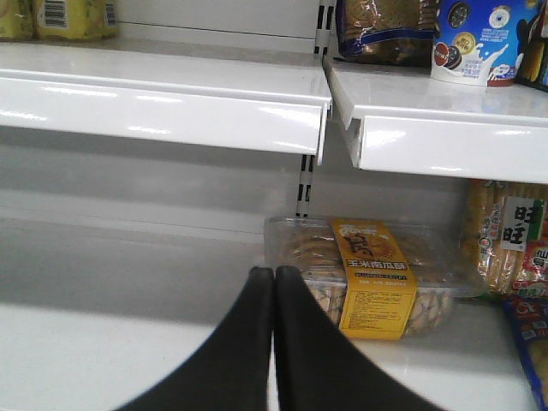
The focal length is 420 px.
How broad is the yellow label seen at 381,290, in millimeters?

approx. 73 mm

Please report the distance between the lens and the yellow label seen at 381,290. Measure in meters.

approx. 0.442 m

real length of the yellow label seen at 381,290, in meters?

approx. 0.153 m

